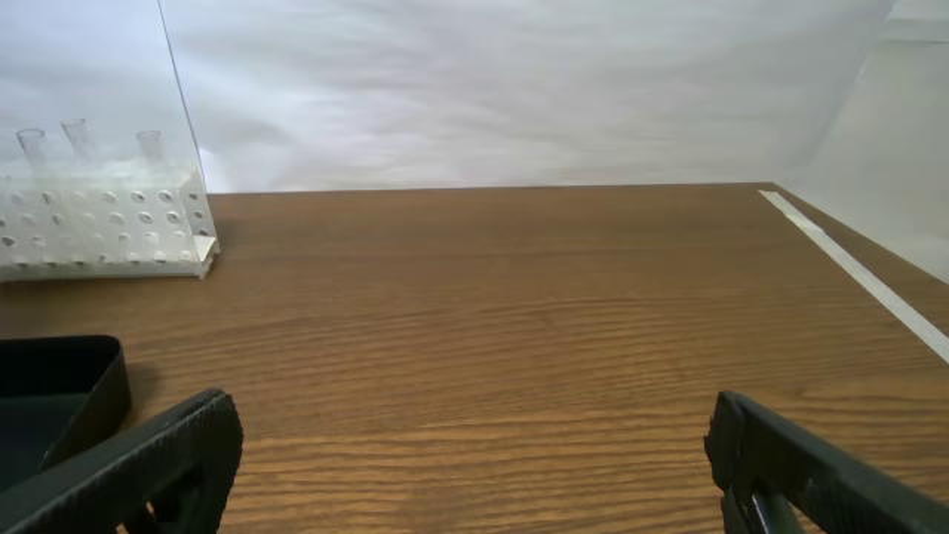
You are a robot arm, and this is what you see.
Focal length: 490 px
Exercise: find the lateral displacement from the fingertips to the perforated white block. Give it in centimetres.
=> Left 31.6 cm.
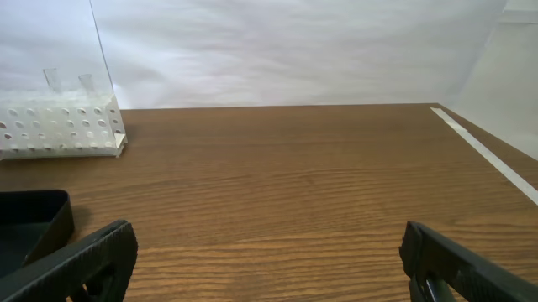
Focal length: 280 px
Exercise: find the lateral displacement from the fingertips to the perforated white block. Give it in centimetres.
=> Left 31.9 cm.
